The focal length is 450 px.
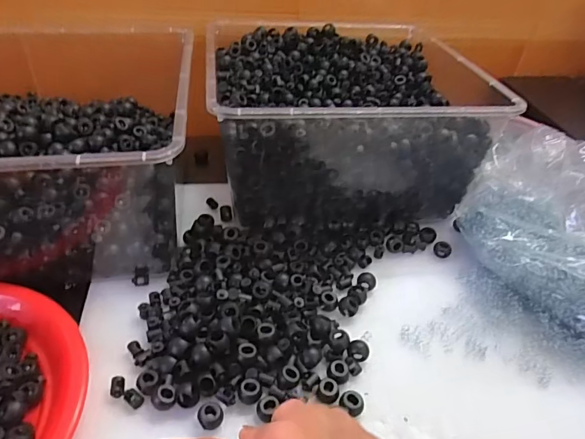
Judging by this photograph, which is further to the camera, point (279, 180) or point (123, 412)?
point (279, 180)

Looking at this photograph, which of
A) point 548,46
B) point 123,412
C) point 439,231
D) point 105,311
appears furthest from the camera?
point 548,46

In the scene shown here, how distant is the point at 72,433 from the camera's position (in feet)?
0.981

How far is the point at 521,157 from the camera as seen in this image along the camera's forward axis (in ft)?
1.432

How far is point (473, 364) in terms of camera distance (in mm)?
366

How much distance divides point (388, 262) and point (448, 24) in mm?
685

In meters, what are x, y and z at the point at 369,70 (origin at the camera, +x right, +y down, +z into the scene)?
(0.096, -0.187, 0.566)

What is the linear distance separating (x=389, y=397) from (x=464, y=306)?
12.0 cm

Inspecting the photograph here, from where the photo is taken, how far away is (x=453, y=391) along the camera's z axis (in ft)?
1.144

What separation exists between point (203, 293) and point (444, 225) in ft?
0.897

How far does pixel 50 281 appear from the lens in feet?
1.338

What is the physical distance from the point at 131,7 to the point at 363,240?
2.272 ft

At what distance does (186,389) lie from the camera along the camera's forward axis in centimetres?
32.4

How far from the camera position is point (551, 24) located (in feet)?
2.699

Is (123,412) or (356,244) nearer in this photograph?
(123,412)

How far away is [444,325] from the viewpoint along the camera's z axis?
394mm

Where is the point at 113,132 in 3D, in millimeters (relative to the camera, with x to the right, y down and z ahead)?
(-179, -87, 454)

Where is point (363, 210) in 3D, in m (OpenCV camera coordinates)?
(0.074, -0.010, 0.478)

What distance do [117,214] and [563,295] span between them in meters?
0.390

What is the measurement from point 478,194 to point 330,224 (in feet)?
0.505

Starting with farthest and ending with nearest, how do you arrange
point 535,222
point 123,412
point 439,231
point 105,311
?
point 439,231 → point 535,222 → point 105,311 → point 123,412

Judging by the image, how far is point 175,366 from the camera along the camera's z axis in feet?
1.102

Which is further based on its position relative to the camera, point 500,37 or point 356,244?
point 500,37
